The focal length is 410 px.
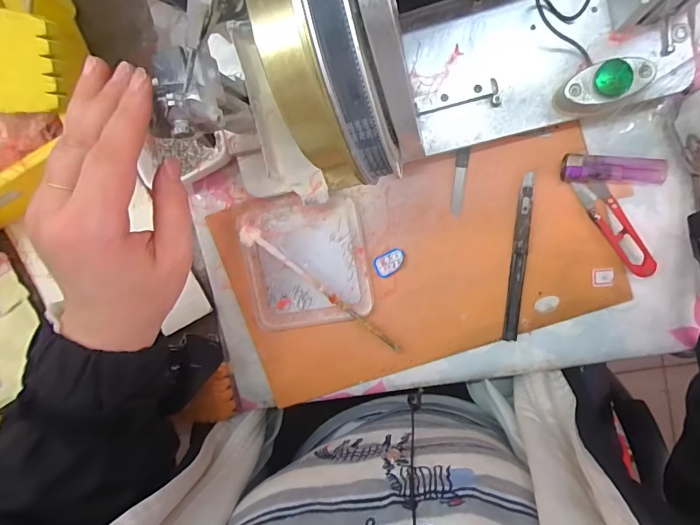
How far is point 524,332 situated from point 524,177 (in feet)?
0.422

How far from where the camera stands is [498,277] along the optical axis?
0.335 metres

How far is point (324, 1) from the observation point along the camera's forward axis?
0.142 m

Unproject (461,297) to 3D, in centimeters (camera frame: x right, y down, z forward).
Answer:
(9.6, 3.0, 34.4)

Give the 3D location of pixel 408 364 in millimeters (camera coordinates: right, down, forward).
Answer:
(53, 89, 355)

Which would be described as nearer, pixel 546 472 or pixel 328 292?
pixel 546 472

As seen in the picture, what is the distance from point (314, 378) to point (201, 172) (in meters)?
0.204

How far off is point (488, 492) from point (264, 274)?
0.806 ft

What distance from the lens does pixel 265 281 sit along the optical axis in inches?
14.85

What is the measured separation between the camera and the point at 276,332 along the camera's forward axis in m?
0.379

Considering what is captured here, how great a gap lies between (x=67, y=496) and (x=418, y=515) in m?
0.221

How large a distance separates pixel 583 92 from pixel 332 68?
0.206 metres

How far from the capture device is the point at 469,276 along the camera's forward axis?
341mm

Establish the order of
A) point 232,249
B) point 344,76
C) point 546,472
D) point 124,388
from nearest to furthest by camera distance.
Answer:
point 344,76, point 546,472, point 124,388, point 232,249

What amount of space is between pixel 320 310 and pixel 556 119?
244mm

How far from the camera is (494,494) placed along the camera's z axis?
0.233 m

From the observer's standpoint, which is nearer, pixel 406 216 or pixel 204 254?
pixel 406 216

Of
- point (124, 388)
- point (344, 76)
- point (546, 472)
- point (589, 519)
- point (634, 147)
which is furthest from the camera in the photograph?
point (634, 147)

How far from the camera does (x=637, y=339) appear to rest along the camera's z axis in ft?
1.033

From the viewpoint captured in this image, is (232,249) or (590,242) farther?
(232,249)

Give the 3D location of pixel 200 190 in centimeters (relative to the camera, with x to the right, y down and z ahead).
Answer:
(-13.3, -6.5, 38.4)

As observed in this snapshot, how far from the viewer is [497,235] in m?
0.330

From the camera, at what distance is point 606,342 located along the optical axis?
0.321 m
